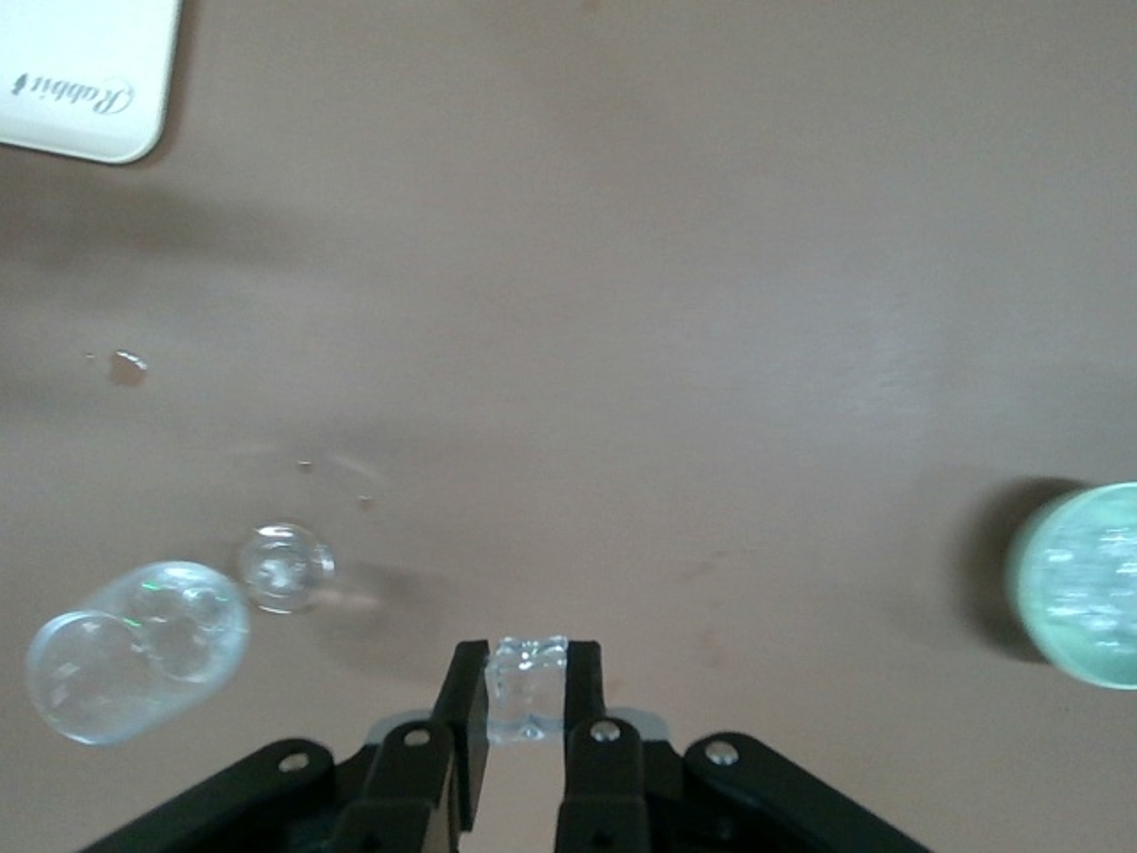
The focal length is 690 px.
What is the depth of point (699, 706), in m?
0.505
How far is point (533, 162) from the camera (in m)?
0.489
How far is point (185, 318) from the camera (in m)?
0.504
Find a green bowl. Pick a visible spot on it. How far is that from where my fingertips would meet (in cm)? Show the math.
Where the fingertips would meet: at (527, 679), depth ≈ 16.4 cm
Green bowl: at (1072, 578), depth ≈ 46.6 cm
Ahead = object depth - fingertip depth = 46.6 - 16.4 = 30.2 cm
Right of the fingertips ≈ 35.3 cm
Down from the fingertips ≈ 4.2 cm
Total distance = √(ahead² + right² + down²) = √(30.2² + 35.3² + 4.2²) = 46.6 cm
